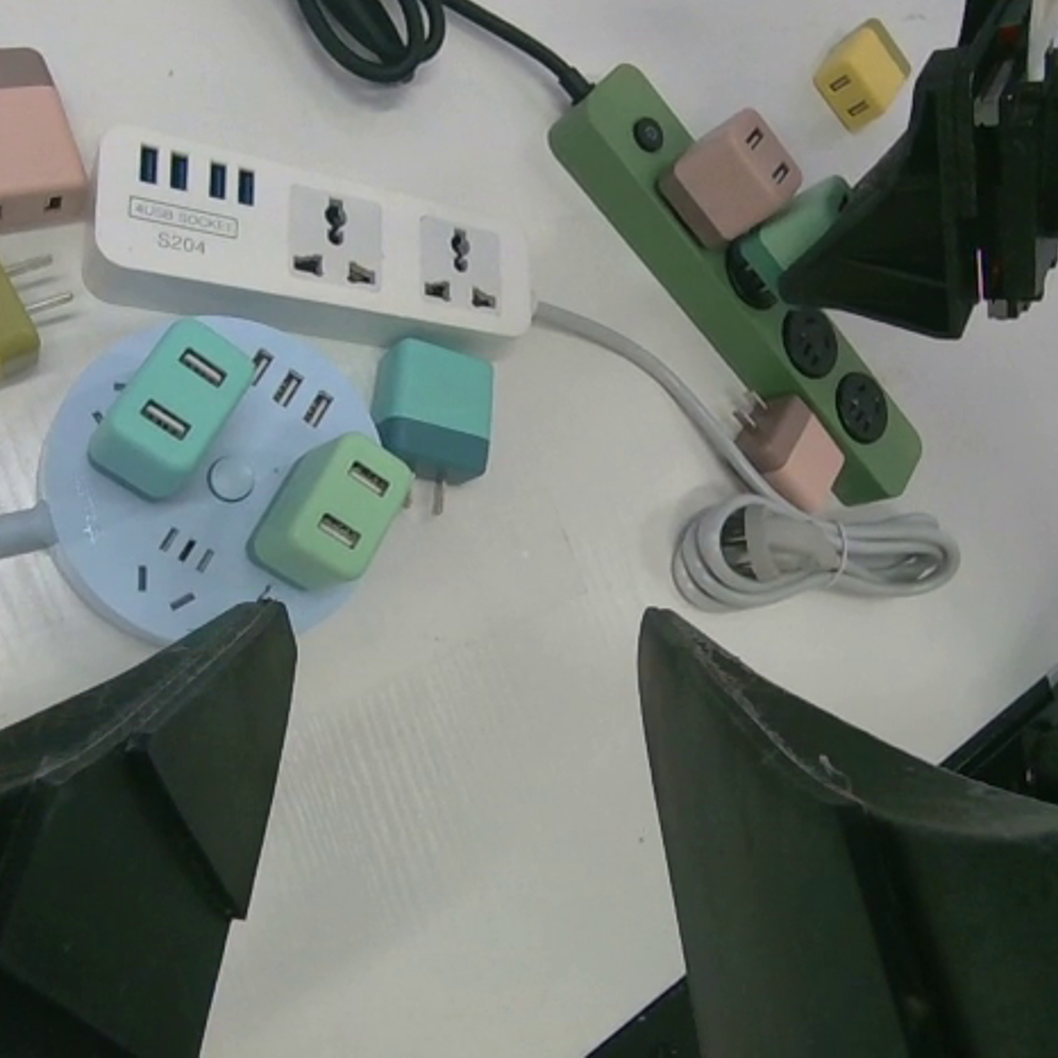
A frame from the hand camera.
Using a camera-centered coordinate system with x right, y down, z forward, where is the teal plug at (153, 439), in cm?
Answer:
(-8.6, -2.1, 22.7)
Estimate where the round blue socket hub is relative to the camera in 3D, returning x, y, z in cm with axes x right, y down, z forward.
Answer:
(-9.9, 1.4, 26.6)
Where in 3D space is the white power strip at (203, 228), relative to the camera? Use the camera axes x right, y down, z forward and give the answer in cm.
Answer:
(-9.2, -9.4, 28.5)
